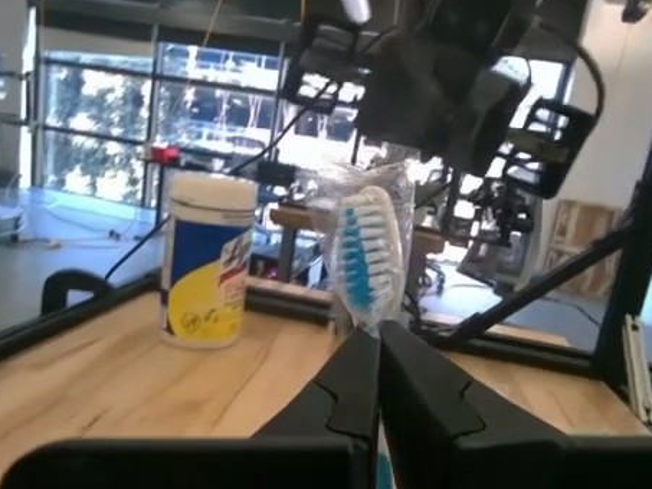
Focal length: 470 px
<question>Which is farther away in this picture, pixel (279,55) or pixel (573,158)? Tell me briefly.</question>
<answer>Farther: pixel (279,55)</answer>
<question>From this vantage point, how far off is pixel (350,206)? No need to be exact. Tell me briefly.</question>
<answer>11 cm from the camera.</answer>
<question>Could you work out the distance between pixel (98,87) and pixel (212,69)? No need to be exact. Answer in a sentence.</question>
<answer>It comes to 123 cm.</answer>
